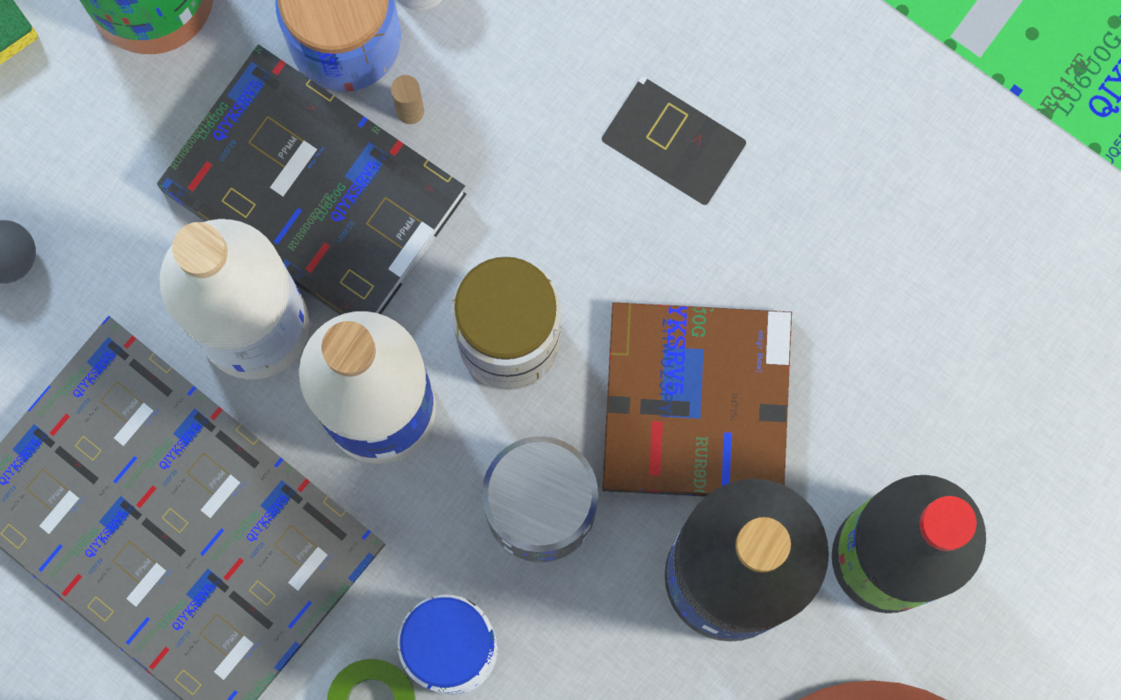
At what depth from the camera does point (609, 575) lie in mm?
1905

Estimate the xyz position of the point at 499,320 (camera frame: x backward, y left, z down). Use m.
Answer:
(-1.774, 0.038, -0.018)

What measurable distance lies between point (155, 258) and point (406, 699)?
34.6 centimetres

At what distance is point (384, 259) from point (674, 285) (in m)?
0.199

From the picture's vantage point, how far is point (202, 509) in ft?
6.209

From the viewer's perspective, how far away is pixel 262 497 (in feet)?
6.213

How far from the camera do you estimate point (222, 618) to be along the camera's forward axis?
188.3 cm

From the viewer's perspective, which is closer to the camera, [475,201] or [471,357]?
[471,357]

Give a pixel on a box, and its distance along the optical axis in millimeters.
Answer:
(695, 398), 1901 millimeters

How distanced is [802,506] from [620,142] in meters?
0.375

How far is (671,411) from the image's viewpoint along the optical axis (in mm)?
1900

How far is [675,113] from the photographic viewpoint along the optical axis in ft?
6.389

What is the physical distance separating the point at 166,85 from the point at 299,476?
11.35 inches

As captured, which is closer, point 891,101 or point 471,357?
point 471,357

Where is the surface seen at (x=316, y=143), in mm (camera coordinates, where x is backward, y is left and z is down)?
(-1915, 164, -140)

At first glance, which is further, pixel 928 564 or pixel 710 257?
pixel 710 257

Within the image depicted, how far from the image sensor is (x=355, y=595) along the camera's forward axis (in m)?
1.903

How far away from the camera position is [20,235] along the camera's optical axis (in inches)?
74.79
